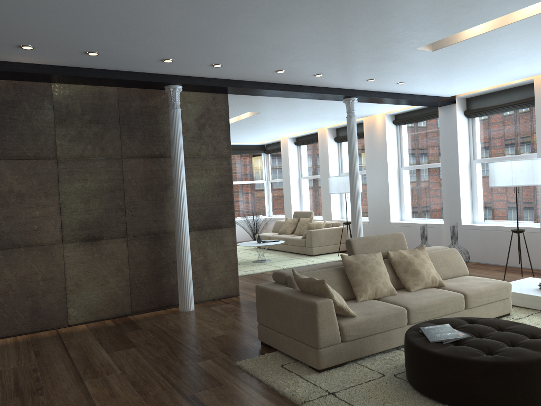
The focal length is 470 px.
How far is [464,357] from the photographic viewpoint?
2970 mm

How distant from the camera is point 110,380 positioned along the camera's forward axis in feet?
12.7

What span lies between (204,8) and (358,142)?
805 cm

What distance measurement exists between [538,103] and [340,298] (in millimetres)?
5411

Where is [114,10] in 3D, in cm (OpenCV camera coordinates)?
(-125, -154, 375)

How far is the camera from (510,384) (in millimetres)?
2853

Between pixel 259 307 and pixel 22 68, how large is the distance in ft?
11.6

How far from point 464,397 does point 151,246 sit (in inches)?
168

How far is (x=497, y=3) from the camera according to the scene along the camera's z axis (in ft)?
13.4

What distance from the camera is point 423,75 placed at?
262 inches

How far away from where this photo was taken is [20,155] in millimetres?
5354

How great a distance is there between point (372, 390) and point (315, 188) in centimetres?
981

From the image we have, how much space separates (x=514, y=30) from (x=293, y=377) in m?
4.11

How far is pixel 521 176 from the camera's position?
6.38m

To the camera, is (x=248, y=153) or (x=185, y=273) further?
(x=248, y=153)

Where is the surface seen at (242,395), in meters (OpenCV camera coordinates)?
(-0.20, 1.41, 3.42)

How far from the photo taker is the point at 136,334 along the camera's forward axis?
201 inches

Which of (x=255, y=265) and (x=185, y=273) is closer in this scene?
(x=185, y=273)

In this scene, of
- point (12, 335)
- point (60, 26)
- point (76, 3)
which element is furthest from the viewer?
point (12, 335)

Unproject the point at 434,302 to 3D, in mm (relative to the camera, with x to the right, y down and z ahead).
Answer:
(1523, 928, 4365)

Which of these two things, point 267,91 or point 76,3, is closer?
point 76,3

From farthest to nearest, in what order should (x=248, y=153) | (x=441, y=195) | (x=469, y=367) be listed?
(x=248, y=153)
(x=441, y=195)
(x=469, y=367)

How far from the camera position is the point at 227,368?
13.1ft
